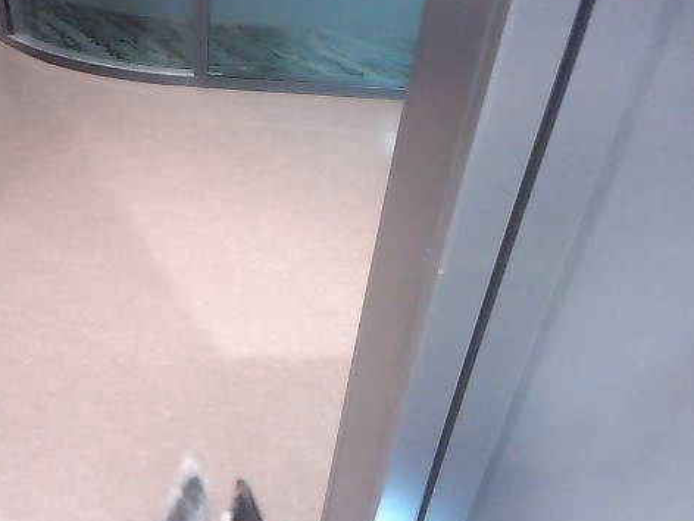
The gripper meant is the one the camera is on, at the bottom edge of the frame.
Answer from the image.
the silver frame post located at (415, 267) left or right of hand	Right
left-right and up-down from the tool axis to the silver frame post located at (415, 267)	Right: 6.3 cm, down: 6.4 cm
